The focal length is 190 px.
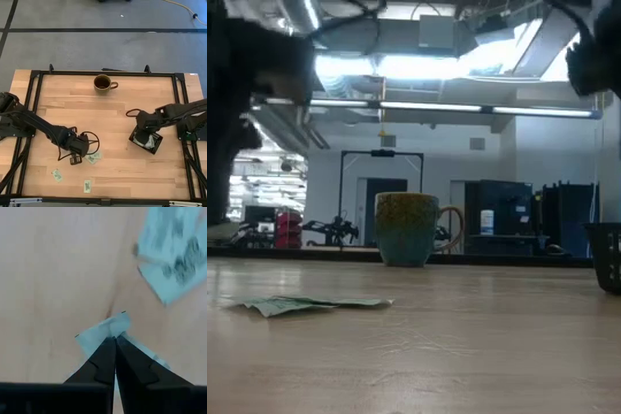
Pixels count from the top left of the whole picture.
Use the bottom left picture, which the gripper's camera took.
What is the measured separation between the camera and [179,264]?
5.61 inches

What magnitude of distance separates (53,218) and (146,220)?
0.220 feet

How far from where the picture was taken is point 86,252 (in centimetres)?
13.7

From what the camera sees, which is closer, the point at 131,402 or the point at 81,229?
the point at 131,402

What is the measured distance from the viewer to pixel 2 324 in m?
0.138

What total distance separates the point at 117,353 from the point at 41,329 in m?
0.076

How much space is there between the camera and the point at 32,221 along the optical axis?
0.431 ft

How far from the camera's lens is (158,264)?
0.141m

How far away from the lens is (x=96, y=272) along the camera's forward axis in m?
0.139

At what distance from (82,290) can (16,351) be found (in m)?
0.071

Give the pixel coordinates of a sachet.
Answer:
[103, 330]

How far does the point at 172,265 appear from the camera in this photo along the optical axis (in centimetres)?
14.2

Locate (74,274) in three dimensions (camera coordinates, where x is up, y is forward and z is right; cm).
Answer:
(2.7, 13.8, -2.2)

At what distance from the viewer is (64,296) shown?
0.457 ft

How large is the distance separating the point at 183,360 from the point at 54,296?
114mm

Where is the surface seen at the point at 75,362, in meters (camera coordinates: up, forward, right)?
(-0.041, 0.146, -0.022)

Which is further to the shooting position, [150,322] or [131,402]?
[150,322]
